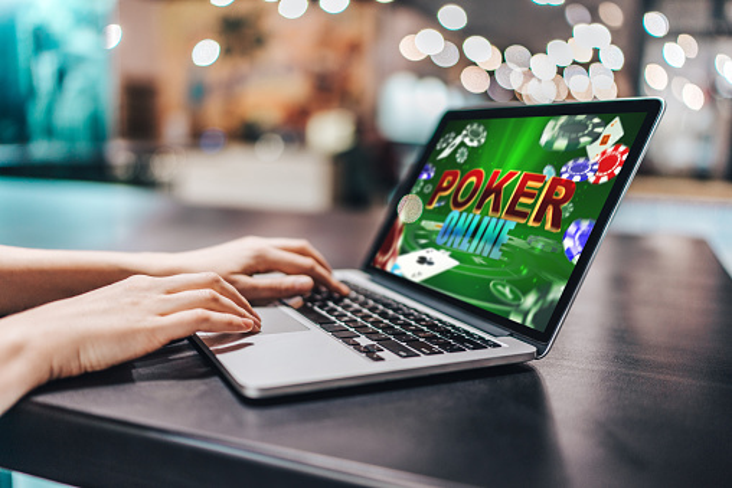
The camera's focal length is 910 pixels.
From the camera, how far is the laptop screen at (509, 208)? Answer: About 71.6cm.
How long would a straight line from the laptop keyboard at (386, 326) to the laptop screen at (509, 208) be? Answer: About 14.3cm.
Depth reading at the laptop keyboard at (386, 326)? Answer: About 65.9cm.
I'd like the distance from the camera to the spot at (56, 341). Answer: About 55.7cm.
